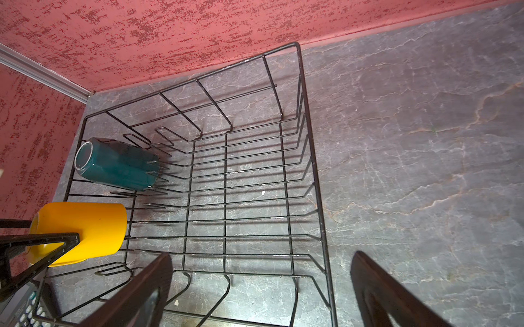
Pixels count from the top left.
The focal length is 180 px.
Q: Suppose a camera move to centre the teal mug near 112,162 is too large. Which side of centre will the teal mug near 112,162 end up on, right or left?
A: right
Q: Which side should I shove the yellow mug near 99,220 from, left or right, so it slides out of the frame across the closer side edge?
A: right
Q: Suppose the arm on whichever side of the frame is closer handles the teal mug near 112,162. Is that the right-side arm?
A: no
